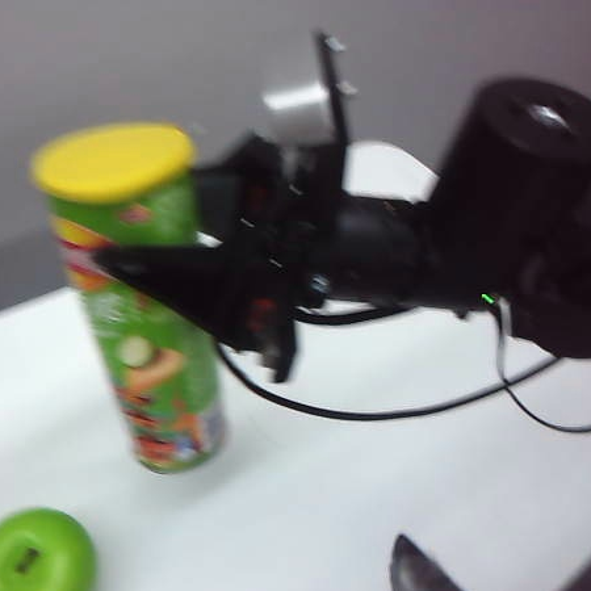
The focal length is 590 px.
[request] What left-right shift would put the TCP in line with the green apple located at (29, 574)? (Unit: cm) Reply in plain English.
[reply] The side offset from the fingertips to the green apple located at (29, 574) works out to 10.0 cm to the left.
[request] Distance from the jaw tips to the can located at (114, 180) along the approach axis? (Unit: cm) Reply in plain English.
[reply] Projected onto the approach axis, the distance from the fingertips to the can located at (114, 180) comes to 18.6 cm.
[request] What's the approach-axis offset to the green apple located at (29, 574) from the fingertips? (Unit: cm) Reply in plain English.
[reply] The remaining forward travel before the fingers are even with the green apple located at (29, 574) is 16.7 cm.
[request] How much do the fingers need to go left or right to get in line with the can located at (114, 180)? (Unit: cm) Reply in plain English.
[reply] The side offset from the fingertips to the can located at (114, 180) works out to 3.5 cm to the left.
